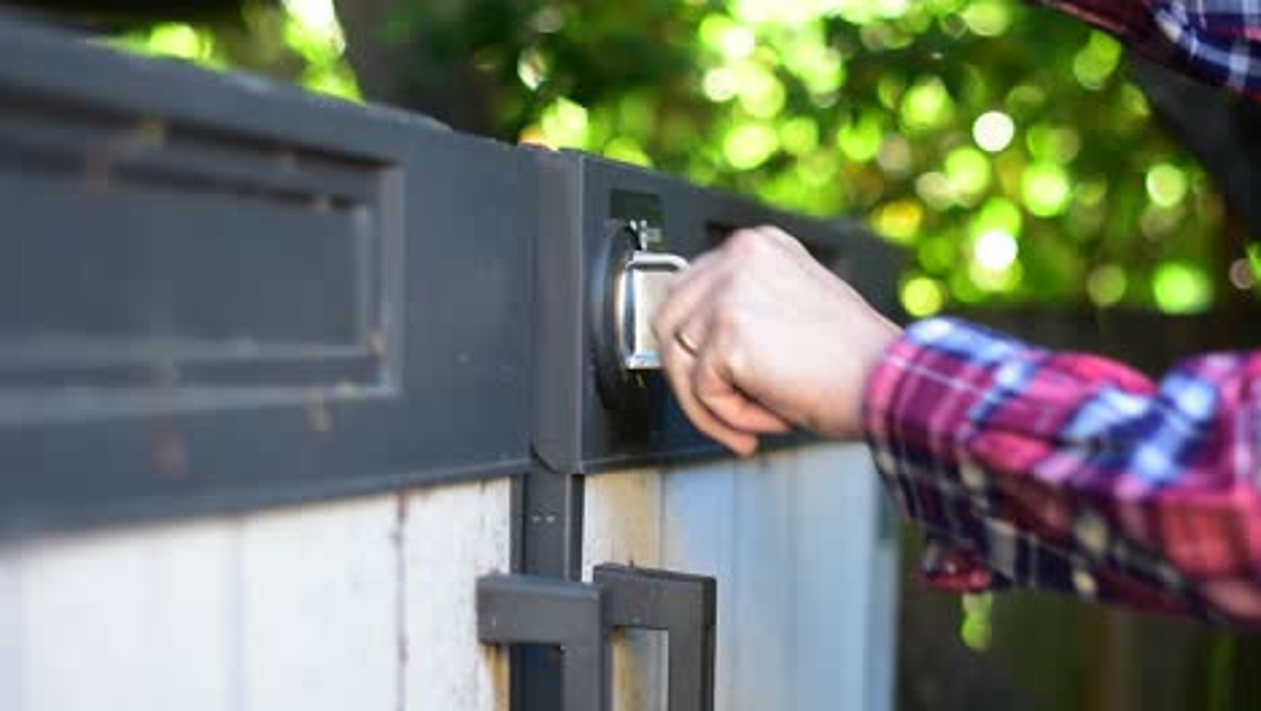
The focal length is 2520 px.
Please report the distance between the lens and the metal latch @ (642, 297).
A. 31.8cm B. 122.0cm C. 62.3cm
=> B
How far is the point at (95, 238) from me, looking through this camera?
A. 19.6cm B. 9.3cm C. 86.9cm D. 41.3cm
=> C
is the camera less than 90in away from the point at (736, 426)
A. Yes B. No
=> A
